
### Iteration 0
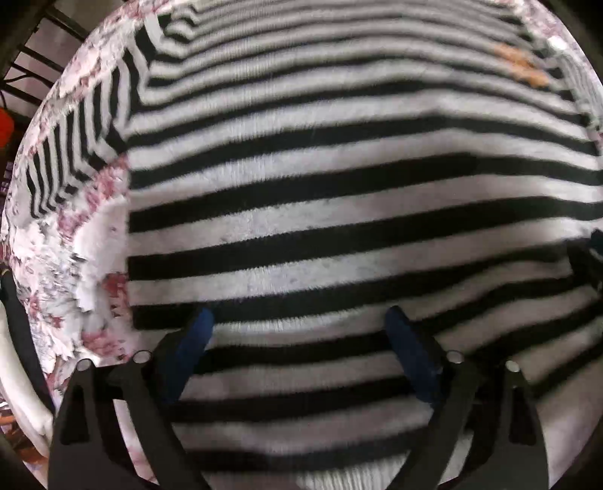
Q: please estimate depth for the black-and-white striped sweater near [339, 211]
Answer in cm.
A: 10.2 cm

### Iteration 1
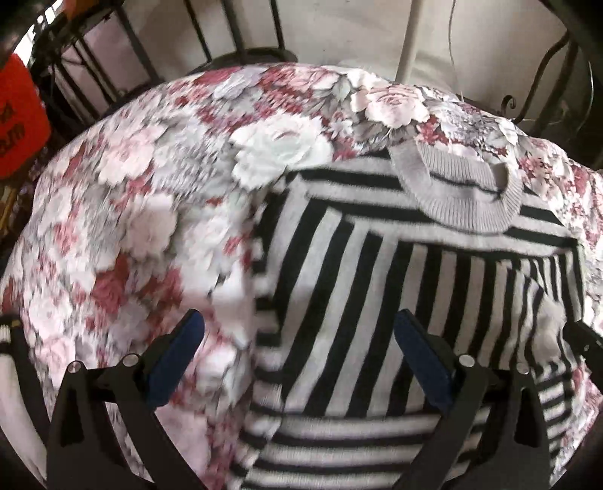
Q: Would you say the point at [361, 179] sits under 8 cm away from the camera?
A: no

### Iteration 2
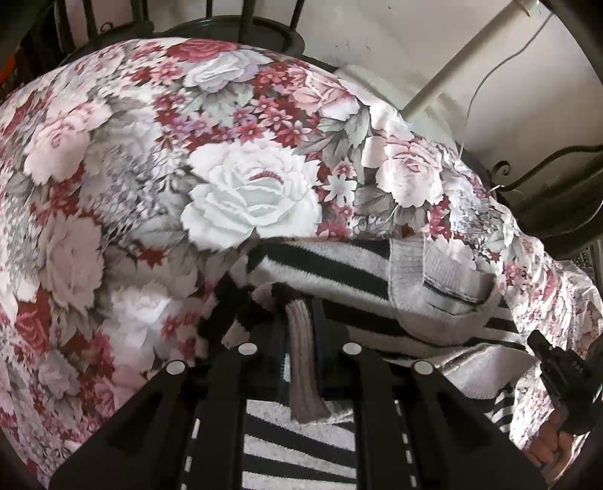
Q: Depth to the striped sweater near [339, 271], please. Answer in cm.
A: 16.1 cm
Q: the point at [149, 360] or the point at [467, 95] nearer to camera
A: the point at [149, 360]
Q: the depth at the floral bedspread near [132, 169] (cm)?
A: 13.2 cm
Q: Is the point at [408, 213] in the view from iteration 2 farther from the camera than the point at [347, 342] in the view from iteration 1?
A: yes
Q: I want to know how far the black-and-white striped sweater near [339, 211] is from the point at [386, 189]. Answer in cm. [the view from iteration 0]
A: 2.5 cm
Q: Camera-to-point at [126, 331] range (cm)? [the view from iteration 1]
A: 16.0 cm
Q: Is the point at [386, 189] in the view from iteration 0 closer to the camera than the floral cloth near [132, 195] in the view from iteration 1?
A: yes
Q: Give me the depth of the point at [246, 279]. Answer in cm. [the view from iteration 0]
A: 10.5 cm
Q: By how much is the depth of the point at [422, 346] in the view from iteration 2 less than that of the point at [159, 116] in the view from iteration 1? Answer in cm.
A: 3.7 cm
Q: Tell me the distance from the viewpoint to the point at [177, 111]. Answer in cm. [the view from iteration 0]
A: 11.6 cm
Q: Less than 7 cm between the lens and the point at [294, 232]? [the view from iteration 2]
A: no
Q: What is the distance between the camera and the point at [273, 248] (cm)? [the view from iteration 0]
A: 10.5 cm
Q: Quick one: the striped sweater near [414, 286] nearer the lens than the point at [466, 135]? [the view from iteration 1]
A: yes
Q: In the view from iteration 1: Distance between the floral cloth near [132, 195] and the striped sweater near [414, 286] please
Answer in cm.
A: 27.2 cm
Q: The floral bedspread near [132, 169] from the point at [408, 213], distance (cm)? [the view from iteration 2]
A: 22.3 cm
